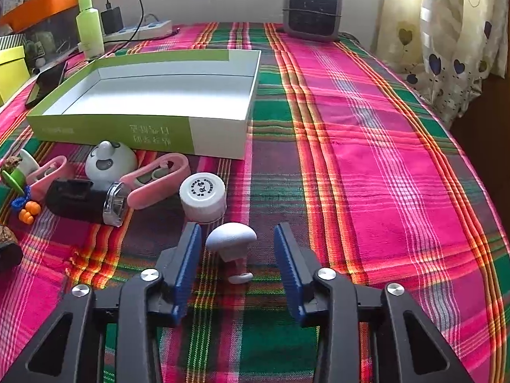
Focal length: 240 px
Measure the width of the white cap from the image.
approx. 26 millimeters
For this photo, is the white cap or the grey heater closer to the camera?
the white cap
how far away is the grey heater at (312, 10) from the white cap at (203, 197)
approx. 439 millimeters
